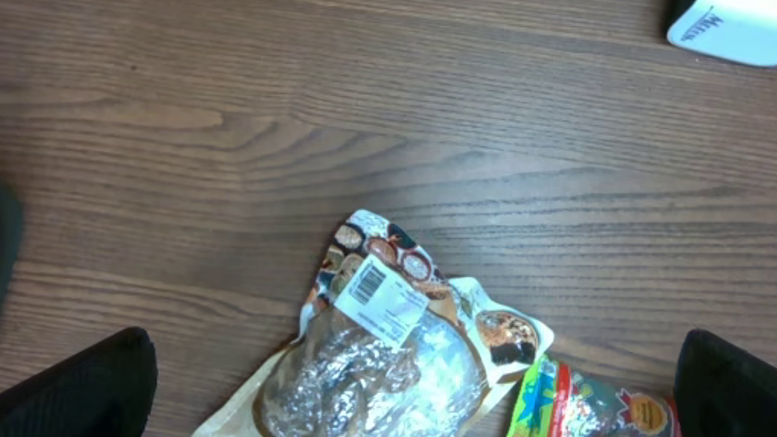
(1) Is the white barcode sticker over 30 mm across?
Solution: yep
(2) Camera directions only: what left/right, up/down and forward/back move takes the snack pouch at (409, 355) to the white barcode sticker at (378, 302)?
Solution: left 19 mm, up 32 mm, forward 5 mm
